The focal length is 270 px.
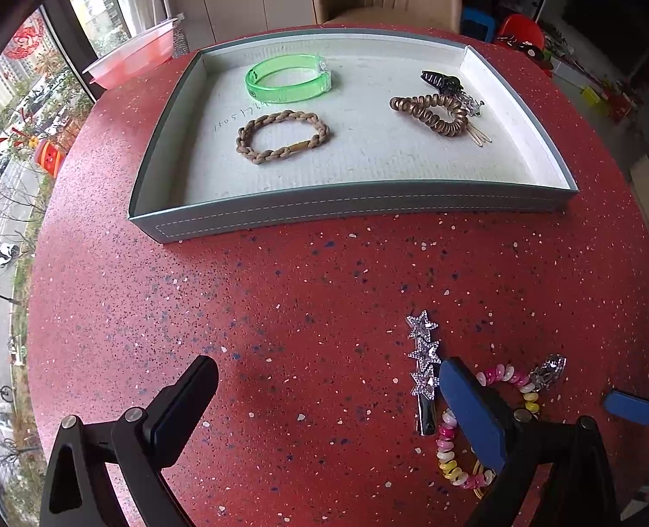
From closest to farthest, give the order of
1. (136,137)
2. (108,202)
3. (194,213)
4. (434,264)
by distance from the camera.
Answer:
(194,213), (434,264), (108,202), (136,137)

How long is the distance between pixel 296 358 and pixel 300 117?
0.160 metres

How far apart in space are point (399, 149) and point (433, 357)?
0.134 meters

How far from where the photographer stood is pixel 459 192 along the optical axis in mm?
128

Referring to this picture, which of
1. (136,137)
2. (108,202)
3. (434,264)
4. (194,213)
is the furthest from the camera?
(136,137)

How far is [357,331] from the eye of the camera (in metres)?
0.130

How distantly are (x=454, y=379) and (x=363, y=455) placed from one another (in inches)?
2.43

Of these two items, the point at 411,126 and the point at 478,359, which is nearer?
the point at 478,359

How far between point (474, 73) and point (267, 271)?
0.296m

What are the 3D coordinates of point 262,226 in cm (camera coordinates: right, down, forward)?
(-3.5, -2.1, 14.7)

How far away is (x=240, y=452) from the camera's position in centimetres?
10.8

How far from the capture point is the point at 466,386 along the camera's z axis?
80 millimetres

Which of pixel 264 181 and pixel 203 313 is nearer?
pixel 203 313

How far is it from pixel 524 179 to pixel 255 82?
0.803ft

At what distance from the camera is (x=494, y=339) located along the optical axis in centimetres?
12.5

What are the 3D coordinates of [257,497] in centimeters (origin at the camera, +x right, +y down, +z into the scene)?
(-3.7, 12.4, 9.8)

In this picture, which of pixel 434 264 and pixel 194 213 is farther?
pixel 434 264

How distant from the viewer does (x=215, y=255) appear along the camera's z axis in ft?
0.477

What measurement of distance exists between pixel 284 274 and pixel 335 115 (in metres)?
0.126

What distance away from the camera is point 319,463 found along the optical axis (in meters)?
0.107

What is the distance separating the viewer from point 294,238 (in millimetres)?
148

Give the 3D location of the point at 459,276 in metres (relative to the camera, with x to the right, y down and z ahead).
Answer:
(0.077, 0.007, 0.138)

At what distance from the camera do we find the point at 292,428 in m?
0.113
